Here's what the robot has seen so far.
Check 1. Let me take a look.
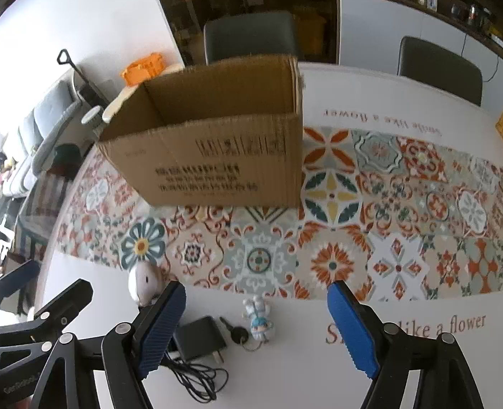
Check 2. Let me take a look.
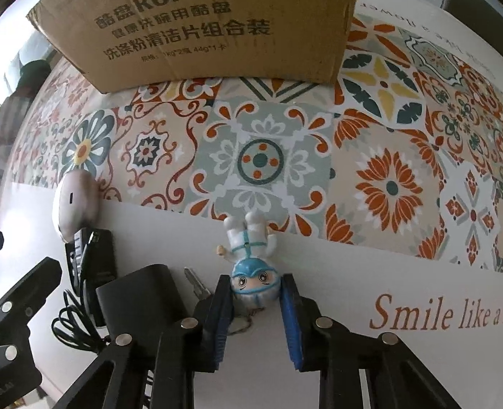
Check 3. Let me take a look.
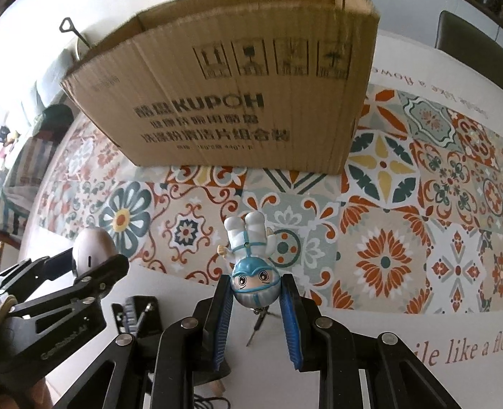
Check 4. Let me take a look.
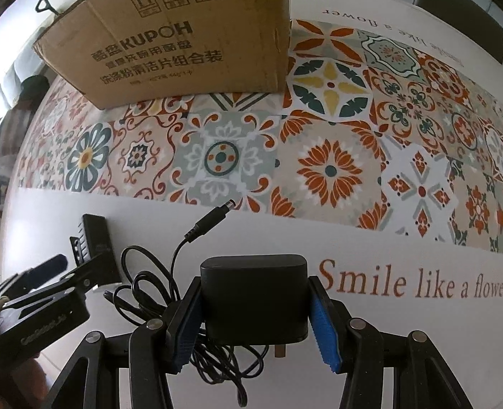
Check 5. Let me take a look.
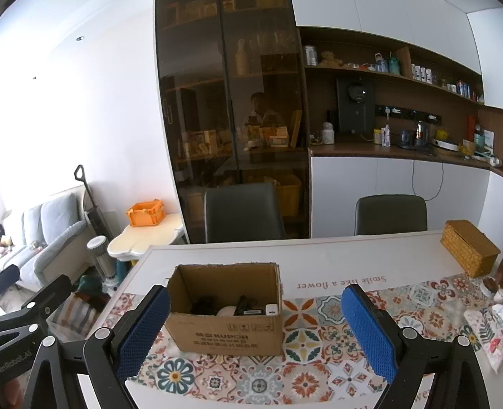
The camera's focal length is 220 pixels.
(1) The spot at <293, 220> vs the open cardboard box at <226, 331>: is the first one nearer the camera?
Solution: No
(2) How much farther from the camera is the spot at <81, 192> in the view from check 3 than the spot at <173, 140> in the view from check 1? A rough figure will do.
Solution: 63 mm
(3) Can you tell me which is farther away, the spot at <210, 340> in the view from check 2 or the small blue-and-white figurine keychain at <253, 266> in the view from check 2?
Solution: The small blue-and-white figurine keychain at <253, 266> in the view from check 2
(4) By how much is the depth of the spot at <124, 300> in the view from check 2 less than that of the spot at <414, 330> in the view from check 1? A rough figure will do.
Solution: 77 mm
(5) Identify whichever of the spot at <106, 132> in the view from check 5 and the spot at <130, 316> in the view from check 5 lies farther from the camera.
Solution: The spot at <106, 132> in the view from check 5
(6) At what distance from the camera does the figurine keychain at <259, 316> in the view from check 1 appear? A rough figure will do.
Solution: 211 mm
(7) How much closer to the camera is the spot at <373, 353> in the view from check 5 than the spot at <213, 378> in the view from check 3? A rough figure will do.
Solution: 53 mm
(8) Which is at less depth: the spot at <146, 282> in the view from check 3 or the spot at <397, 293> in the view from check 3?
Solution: The spot at <397, 293> in the view from check 3
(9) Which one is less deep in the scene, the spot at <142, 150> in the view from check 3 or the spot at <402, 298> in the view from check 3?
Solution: The spot at <402, 298> in the view from check 3
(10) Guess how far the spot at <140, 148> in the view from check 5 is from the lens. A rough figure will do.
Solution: 1652 mm
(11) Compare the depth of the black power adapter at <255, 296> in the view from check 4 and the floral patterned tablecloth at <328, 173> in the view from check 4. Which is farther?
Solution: The floral patterned tablecloth
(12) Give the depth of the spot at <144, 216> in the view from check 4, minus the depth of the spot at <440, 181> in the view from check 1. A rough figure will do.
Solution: -92 mm
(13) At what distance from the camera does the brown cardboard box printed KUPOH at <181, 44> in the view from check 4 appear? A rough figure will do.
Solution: 134 mm
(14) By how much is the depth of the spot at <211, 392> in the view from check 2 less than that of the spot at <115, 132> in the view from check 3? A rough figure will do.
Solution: 65 mm
